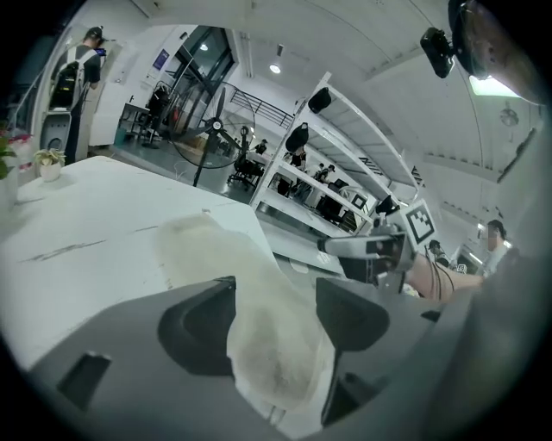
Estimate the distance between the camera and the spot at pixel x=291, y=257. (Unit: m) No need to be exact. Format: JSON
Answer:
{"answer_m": 1.5}
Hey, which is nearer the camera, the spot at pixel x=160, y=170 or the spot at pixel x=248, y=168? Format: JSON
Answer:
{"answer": "spot at pixel x=160, y=170"}
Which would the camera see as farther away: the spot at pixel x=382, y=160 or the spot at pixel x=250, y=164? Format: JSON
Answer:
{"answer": "spot at pixel x=250, y=164"}
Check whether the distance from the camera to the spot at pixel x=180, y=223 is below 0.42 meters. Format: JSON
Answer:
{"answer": true}
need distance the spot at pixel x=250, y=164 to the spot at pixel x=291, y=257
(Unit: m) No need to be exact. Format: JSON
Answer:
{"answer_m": 1.9}
